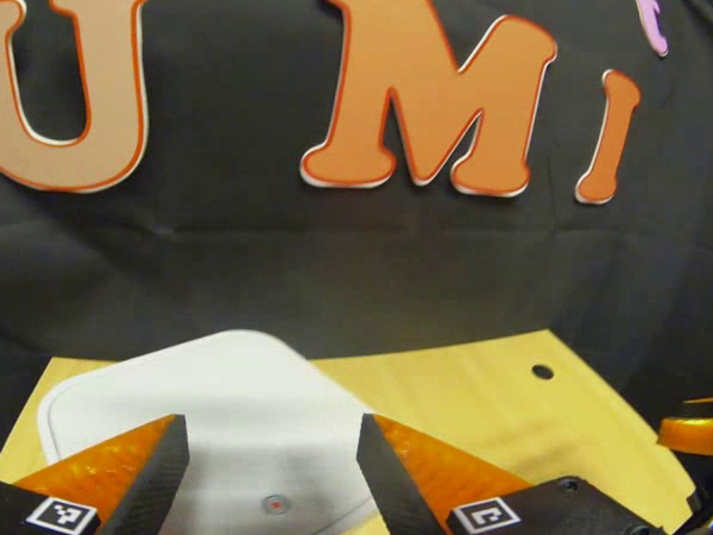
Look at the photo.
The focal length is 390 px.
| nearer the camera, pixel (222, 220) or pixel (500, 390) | Pixel (222, 220) |
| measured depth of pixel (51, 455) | 157 millimeters |
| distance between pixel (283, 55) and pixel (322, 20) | 66 millimeters |
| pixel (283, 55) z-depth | 345 millimeters |
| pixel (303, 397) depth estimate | 277 millimeters |
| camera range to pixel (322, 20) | 335 millimeters |
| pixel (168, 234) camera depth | 437 millimeters |
